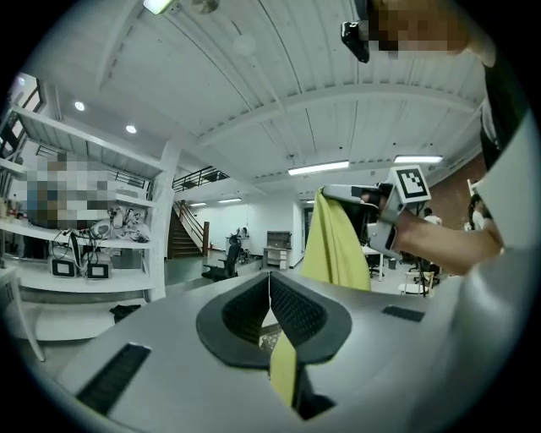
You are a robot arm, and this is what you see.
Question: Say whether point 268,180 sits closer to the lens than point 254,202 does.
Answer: Yes.

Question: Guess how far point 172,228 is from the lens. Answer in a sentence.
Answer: That's 10.5 ft.

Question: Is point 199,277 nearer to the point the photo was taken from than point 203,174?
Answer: Yes.

